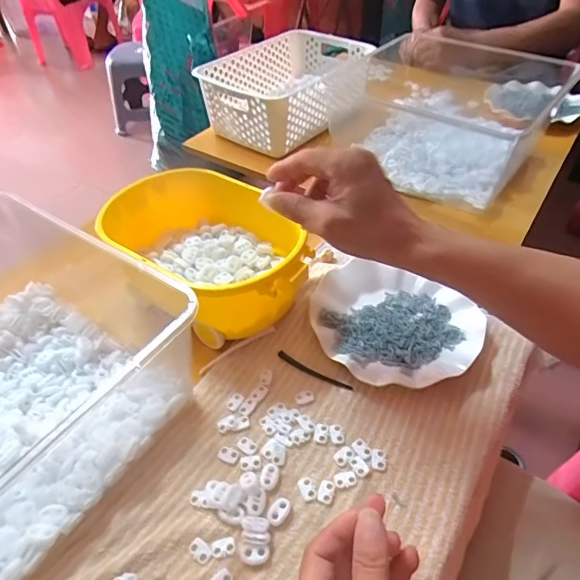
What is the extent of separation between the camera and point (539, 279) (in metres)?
0.33

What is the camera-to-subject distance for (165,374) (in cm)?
41.8

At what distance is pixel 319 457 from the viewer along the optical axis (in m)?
0.40

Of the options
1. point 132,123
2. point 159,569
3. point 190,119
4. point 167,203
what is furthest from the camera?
point 132,123

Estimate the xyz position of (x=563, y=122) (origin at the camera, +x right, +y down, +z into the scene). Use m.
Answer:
(0.510, -0.313, 0.820)

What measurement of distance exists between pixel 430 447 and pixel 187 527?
22.2 centimetres

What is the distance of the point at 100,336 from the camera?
1.545 ft

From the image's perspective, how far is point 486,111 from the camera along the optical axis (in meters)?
0.86

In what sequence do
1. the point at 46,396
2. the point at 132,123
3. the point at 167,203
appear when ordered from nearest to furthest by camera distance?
the point at 46,396 < the point at 167,203 < the point at 132,123

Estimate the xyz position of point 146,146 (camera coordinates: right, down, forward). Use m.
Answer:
(-0.578, -0.575, 1.768)

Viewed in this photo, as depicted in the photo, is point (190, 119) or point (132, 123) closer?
point (190, 119)

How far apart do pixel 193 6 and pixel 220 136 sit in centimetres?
69.3

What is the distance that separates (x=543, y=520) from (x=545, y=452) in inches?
22.04

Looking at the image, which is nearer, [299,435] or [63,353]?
[299,435]

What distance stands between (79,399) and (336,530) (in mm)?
274

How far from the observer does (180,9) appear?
1.23 metres

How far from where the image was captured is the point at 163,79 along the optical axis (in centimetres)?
133.5

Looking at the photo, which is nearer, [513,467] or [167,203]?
[513,467]

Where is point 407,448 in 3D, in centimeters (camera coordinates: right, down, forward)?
(10.6, 14.4, 39.7)

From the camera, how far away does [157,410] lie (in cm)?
38.9

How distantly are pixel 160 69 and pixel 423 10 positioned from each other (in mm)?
755

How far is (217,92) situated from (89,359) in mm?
501

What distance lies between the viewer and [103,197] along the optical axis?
5.050ft
